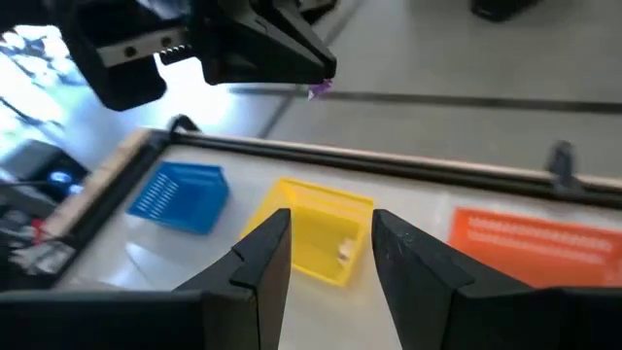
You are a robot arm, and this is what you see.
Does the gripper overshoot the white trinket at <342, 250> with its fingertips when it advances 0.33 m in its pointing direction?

Yes.

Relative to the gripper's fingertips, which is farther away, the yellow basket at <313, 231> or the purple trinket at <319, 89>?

The yellow basket.

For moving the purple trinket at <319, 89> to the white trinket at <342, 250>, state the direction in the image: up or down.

Down.

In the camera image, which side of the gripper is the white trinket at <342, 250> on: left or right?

Right.

